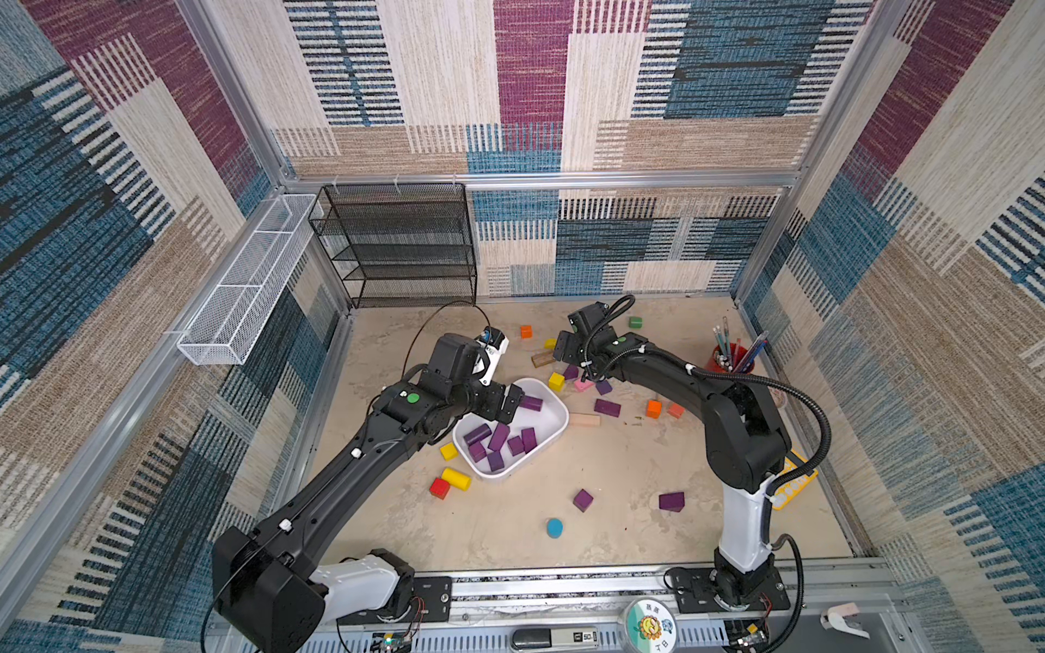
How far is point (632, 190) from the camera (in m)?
1.01
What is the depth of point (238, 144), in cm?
82.4
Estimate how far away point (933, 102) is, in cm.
66.0
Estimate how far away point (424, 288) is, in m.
1.23
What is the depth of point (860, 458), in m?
0.83
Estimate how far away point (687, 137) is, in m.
0.91
